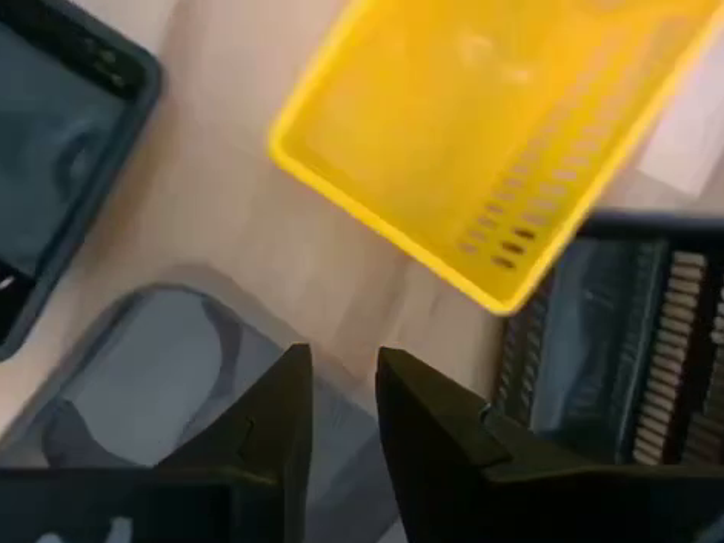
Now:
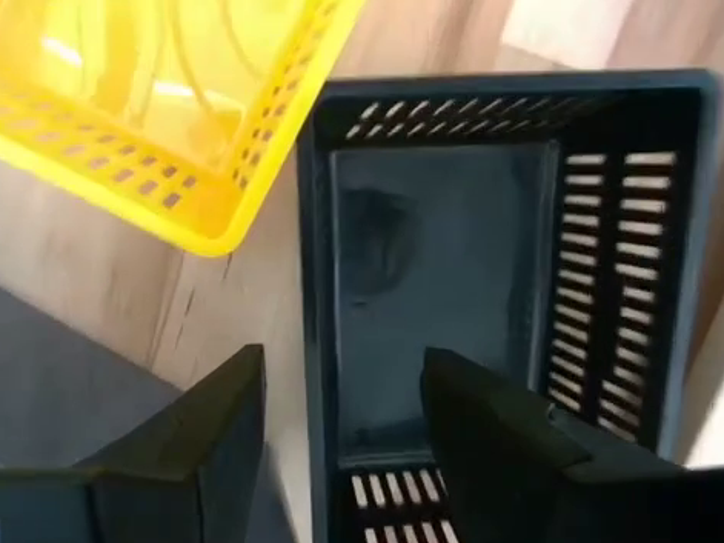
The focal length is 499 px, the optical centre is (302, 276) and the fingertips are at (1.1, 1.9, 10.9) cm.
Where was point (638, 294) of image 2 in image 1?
out of view
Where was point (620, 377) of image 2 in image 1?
[708, 412]
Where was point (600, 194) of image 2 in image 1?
[700, 282]
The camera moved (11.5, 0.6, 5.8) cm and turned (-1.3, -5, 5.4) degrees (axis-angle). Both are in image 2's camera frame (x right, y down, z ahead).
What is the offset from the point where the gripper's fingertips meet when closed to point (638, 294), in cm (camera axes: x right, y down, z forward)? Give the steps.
In image 1: out of view, so can't triangulate
Depth ~ 15.2 cm
Right of the camera ~ 10.4 cm
Down from the camera ~ 0.6 cm
From the fingertips = (right, down, depth) - fingertips = (10.4, 0.6, 15.2) - (1.1, 1.9, 10.9) = (9.3, -1.3, 4.3) cm
Between the fingers? no
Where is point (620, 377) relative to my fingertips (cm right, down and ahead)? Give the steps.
In image 1: (708, 412)
Lens distortion: small
Without the rotation = (708, 412) rotated by (1.3, 5, -5.4) degrees = (795, 367)
Parallax in x = 795 - 620 = 175 px
Pixels from centre = 795 - 302 = 493 px
Depth = (focal length * move right - pixels from centre * move ahead) / parallax = (499 * 11.5 - 493 * 5.8) / 175 = (5738.5 - 2859.4) / 175 = 2879.1 / 175 = 16.5 cm
Right of the camera = (x - centre x) * depth / focal length = (620 - 302) * 16.5 / 499 = 10.5 cm
Down from the camera = (y - centre y) * depth / focal length = (377 - 276) * 16.5 / 499 = 3.3 cm
From the fingertips = (right, down, depth) - fingertips = (10.5, 3.3, 16.5) - (1.1, 1.9, 10.9) = (9.4, 1.4, 5.6) cm
Between the fingers? no
